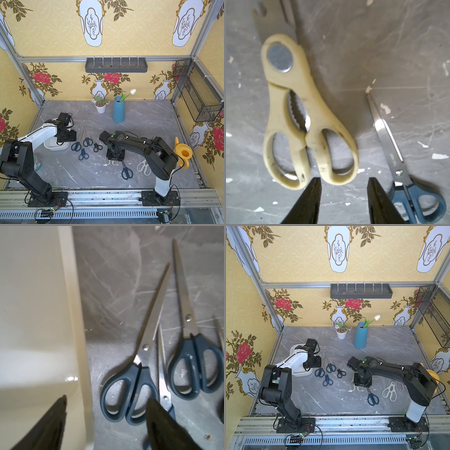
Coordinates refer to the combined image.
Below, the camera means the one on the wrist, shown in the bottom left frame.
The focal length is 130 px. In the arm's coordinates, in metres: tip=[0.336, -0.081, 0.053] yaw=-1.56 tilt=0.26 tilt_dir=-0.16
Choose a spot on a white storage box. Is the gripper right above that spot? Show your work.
White storage box: at (1, 323)
Going straight down, the gripper lands at: (102, 372)
Offset right in the picture ≈ -0.101 m
Offset up in the picture ≈ 0.054 m
Picture right, in the arm's axes = (cos(yaw), sin(yaw)) = (cos(-1.56), sin(-1.56)) = (0.011, -1.000)
Picture up, in the arm's axes = (-sin(yaw), cos(yaw)) = (1.000, 0.011)
Move = offset right × picture right + offset up × picture up = -0.101 × (0.011, -1.000) + 0.054 × (1.000, 0.011) = (0.053, 0.102) m
Target = tip + move = (0.336, -0.081) + (0.053, 0.102) = (0.389, 0.021) m
Distance to move = √(0.053² + 0.102²) = 0.115 m
Lined up (within 0.02 m)? 0.115 ≥ 0.02, so no
